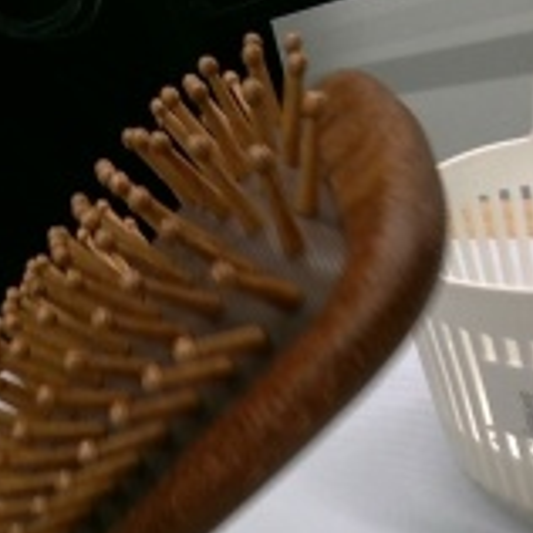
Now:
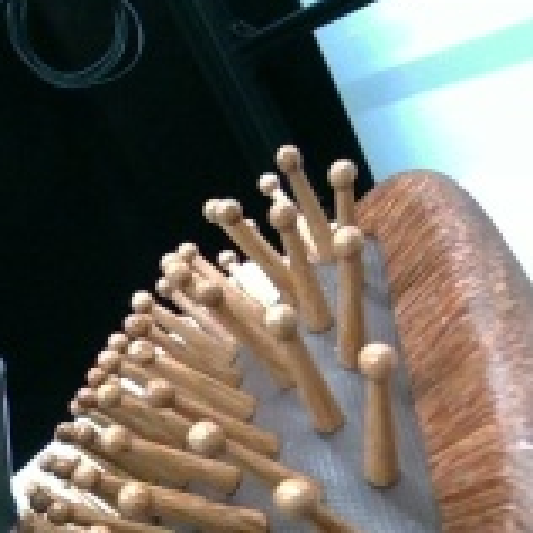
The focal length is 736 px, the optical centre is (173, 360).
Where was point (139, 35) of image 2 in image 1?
out of view
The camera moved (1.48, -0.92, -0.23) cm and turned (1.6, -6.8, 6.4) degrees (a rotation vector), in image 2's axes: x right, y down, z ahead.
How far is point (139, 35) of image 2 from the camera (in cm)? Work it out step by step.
Match in image 1: out of view, so can't triangulate
Depth ≈ 146.4 cm
